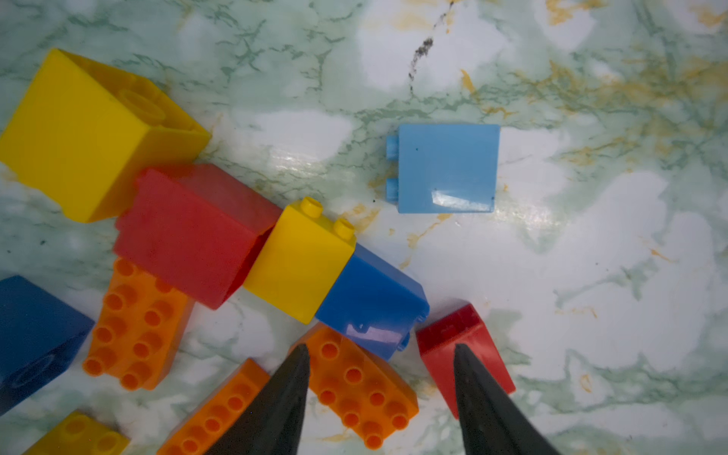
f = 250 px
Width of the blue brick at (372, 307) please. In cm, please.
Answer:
3.8
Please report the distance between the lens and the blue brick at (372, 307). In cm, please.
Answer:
10.9
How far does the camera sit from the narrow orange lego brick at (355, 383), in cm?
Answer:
11.6
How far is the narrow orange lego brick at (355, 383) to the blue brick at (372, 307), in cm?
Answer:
3.7
